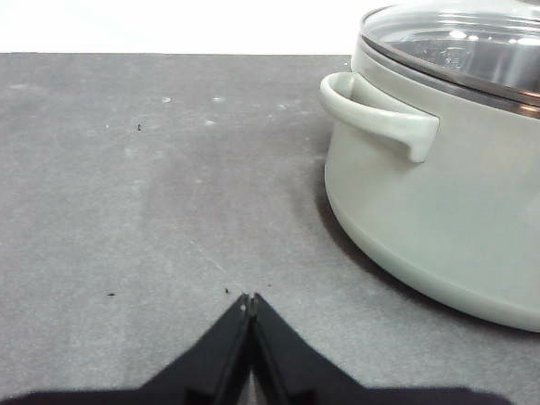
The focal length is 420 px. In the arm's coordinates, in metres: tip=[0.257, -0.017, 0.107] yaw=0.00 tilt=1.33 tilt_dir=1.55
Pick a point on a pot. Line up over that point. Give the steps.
Pot: at (447, 185)
Spot straight below the gripper: below the picture
Error right in the picture: about 0.099 m
Error up in the picture: about 0.090 m
Picture right, in the arm's axes = (cos(yaw), sin(yaw)) = (cos(0.00), sin(0.00)) = (1.000, 0.000)
Picture up, in the arm's axes = (-sin(yaw), cos(yaw)) = (0.000, 1.000)
Move = error right * picture right + error up * picture up = 0.099 * (1.000, 0.000) + 0.090 * (0.000, 1.000) = (0.099, 0.090) m
New position = tip + move = (0.257, -0.017) + (0.099, 0.090) = (0.356, 0.073) m
Distance to move = sqrt(0.099^2 + 0.090^2) = 0.134 m
Lined up already (within 0.02 m)? 0.134 >= 0.02, so no
